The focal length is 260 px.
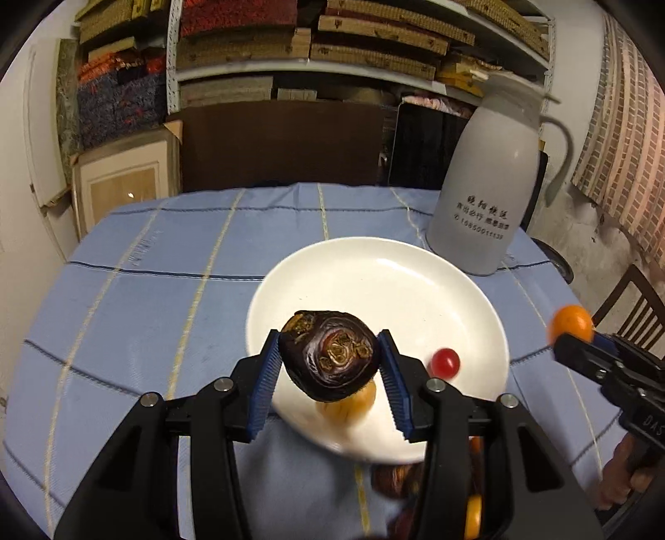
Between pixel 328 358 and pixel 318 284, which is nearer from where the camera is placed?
pixel 328 358

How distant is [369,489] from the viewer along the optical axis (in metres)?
0.140

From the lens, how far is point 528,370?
0.220m

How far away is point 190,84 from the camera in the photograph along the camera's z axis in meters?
0.713

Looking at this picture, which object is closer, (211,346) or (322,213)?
(211,346)

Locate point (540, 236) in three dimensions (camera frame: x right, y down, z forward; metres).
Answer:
(1.304, -0.228, 1.158)

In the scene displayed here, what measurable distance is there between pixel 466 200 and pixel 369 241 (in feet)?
0.487

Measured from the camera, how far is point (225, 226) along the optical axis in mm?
376

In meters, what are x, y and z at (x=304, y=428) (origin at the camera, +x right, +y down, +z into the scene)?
(-0.016, 0.103, 0.147)

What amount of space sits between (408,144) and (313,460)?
3.605 ft

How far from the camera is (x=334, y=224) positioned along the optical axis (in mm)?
406

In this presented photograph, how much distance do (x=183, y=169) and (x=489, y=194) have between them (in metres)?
1.057

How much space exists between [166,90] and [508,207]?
3.914 feet

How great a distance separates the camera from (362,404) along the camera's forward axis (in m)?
0.163

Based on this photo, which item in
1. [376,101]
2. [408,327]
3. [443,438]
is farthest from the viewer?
[376,101]

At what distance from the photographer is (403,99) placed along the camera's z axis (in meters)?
0.879

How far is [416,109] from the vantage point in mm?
841

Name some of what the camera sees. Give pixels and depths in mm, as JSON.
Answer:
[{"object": "yellow fruit", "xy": [347, 405], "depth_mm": 160}, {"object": "white plate", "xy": [374, 266], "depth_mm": 313}, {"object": "small red fruit", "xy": [445, 362], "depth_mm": 197}, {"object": "tall white jug", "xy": [491, 183], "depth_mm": 266}, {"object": "tabletop", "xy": [137, 316], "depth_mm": 233}]
